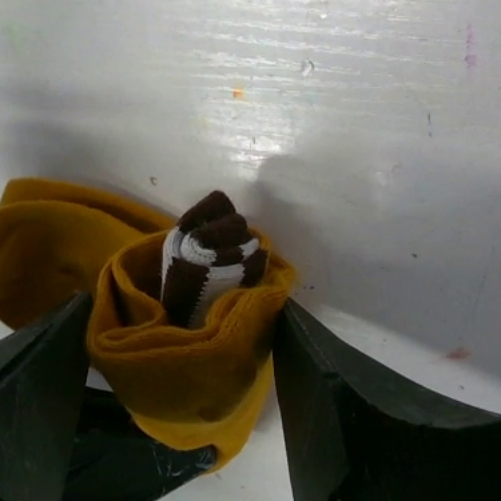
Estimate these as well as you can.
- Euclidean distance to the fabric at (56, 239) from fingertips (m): 0.064
